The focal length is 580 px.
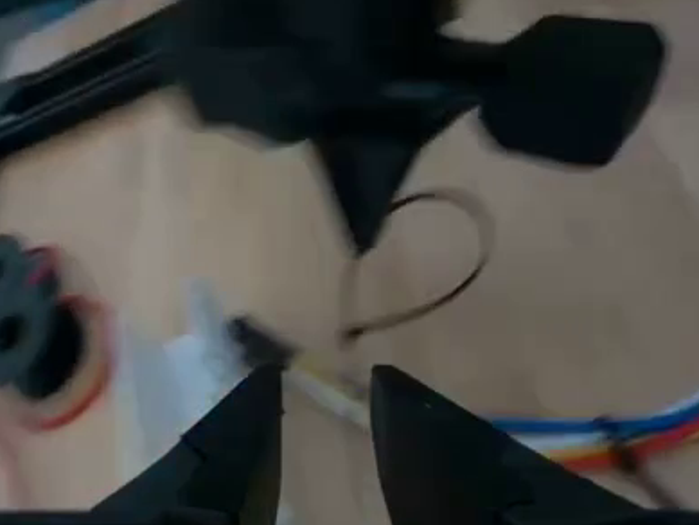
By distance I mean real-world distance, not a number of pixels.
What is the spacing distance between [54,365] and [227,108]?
0.815 ft

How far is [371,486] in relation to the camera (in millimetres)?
254

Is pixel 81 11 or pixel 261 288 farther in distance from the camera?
pixel 81 11

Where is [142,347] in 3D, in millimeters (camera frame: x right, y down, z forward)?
(-123, 51, 333)

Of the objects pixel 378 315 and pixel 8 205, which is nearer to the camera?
pixel 378 315

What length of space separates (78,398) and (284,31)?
0.272 meters

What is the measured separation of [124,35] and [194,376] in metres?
0.321

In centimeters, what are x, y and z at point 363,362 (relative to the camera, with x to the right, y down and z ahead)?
(0.6, 4.9, 28.5)

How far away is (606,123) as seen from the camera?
6.62 inches

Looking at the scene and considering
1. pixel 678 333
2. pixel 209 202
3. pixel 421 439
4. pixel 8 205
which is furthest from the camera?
pixel 8 205

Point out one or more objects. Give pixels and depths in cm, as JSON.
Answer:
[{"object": "black spool", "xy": [24, 311], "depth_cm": 33.3}]

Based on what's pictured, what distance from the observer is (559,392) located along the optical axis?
25.0 cm

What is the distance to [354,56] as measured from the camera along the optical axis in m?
0.153

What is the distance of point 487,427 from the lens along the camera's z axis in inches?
3.17

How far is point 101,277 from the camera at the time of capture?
37.4cm

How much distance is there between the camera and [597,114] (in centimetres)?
16.8

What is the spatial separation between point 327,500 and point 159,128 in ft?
0.992

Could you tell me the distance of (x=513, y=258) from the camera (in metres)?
0.287
